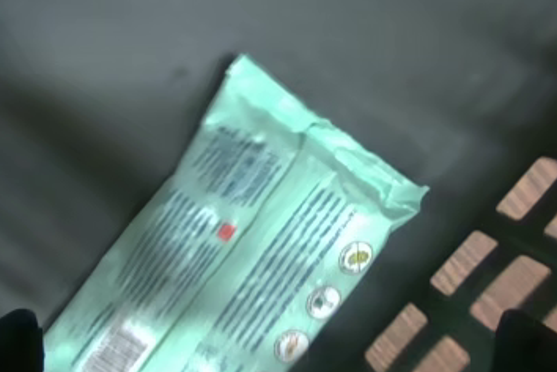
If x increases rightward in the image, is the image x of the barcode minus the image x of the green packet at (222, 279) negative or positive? Negative
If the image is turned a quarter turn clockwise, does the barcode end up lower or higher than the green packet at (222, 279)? Higher
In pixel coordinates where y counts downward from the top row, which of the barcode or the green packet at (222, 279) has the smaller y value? The green packet
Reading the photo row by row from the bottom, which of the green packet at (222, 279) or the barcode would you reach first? The barcode
